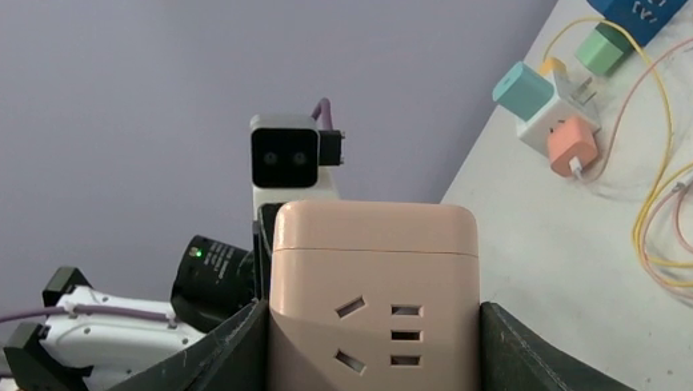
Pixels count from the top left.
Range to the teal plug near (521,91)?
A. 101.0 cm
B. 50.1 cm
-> B.
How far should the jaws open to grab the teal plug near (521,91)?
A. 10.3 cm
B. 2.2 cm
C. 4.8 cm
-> C.
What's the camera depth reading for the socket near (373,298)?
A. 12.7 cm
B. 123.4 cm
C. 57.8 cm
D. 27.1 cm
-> A.
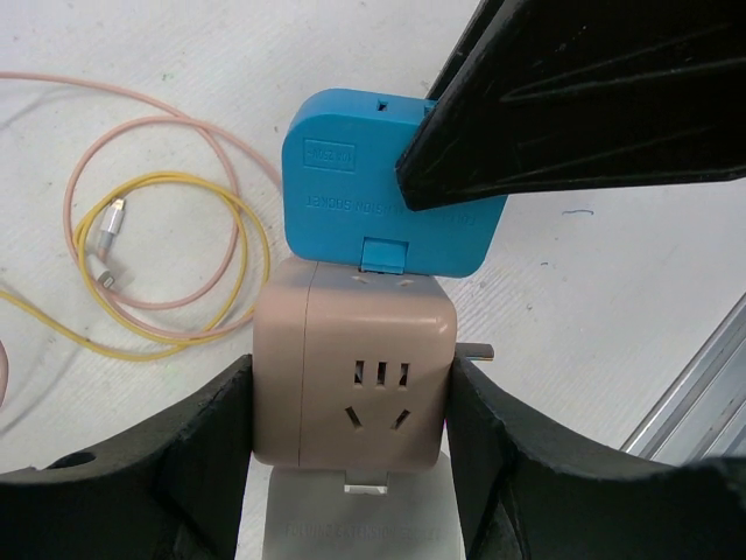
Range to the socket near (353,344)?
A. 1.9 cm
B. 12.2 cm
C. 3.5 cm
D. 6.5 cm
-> B.
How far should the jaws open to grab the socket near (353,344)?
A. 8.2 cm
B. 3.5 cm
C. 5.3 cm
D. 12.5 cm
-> C.
